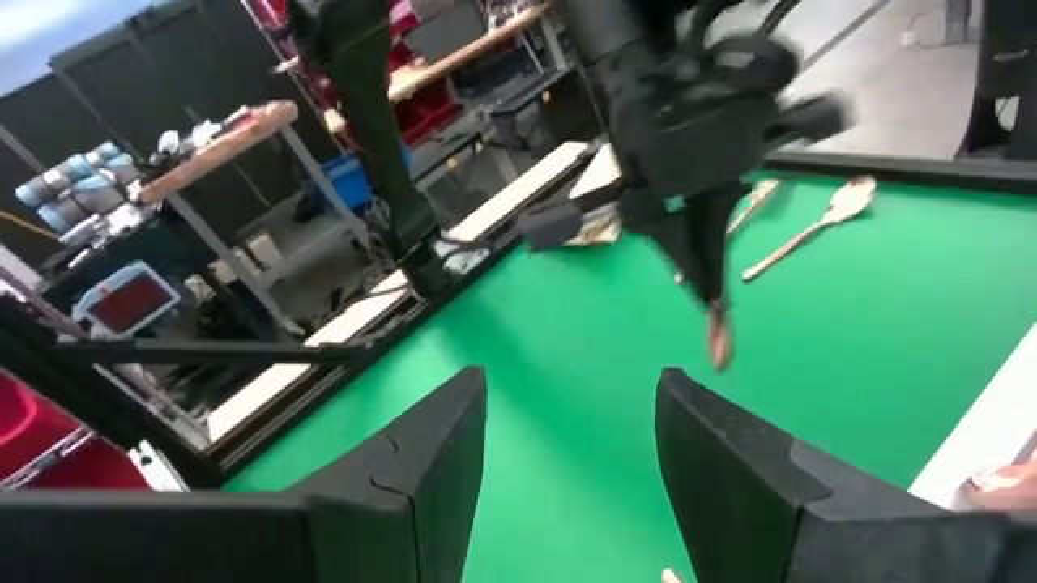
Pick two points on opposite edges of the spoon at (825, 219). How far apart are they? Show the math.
Real size ≈ 16.5 cm
Edge pixels: (744, 280), (873, 183)
Apparent size = √((873 - 744)² + (280 - 183)²) = 161 px
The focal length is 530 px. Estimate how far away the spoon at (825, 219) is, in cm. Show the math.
Depth = focal length · real size / apparent size = 530 · 16.5 / 161 = 54.3 cm
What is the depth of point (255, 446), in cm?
62.3
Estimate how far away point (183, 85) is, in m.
3.676
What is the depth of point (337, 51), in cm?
43.7
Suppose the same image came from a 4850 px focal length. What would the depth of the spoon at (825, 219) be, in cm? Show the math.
Depth = focal length · real size / apparent size = 4850 · 16.5 / 161 = 497.0 cm
